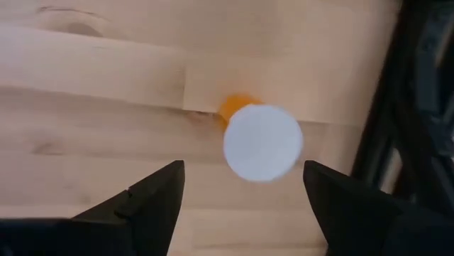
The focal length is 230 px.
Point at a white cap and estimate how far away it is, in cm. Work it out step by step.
Position in the image: (264, 134)
Edge pixels: (223, 143), (302, 143)
Size in the image = 302 - 223 = 79 px
Real size ≈ 4.4 cm
Depth = focal length × real size / size in the image = 230 × 4.4 / 79 = 12.8 cm
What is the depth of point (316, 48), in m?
0.18
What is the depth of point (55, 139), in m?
0.17
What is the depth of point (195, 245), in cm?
22.2
